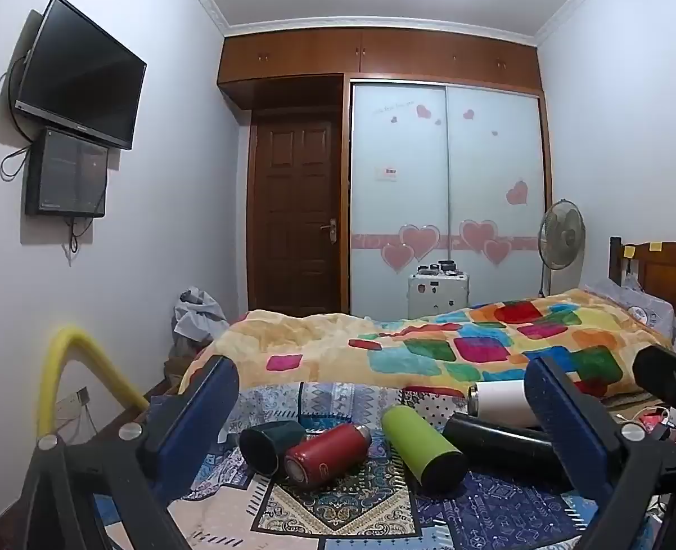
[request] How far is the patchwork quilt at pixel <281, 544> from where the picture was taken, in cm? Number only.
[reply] 28.4
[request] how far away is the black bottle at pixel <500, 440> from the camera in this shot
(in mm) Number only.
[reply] 379
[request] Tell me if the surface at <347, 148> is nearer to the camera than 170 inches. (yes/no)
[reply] yes
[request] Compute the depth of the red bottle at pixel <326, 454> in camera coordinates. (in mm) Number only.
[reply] 401
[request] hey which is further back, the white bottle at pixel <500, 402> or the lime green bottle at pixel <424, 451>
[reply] white bottle
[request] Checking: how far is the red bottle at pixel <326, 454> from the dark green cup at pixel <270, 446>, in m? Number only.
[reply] 0.074
